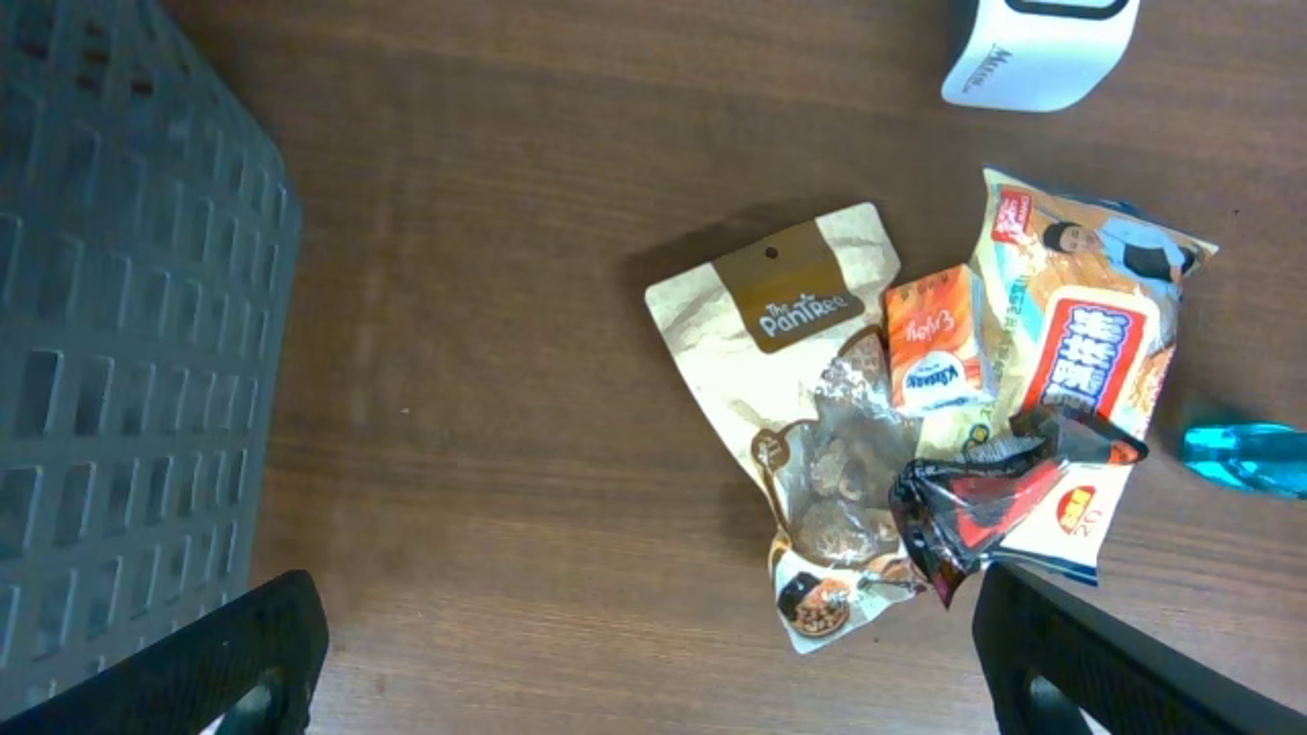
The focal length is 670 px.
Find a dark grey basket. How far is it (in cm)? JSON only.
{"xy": [148, 197], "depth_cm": 25.1}
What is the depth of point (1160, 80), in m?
0.432
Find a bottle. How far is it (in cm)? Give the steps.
Pixel: (1250, 456)
Endpoints: (1241, 488), (1251, 424)
Apparent size = √((1251 - 1241)² + (488 - 424)²) = 65 px
Actual size ≈ 3.7 cm
Depth = focal length × actual size / apparent size = 670 × 3.7 / 65 = 38.1 cm
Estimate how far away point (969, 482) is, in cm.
34.8
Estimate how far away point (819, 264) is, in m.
0.383
